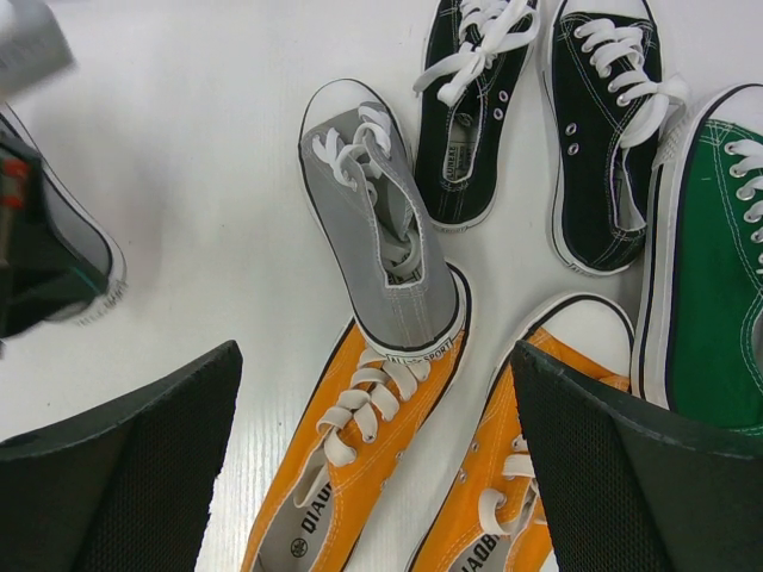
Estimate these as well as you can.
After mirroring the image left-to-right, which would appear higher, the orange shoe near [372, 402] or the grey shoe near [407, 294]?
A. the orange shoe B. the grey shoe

B

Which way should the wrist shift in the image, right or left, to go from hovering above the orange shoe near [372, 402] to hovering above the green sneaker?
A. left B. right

B

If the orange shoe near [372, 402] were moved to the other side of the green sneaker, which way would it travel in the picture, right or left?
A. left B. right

B

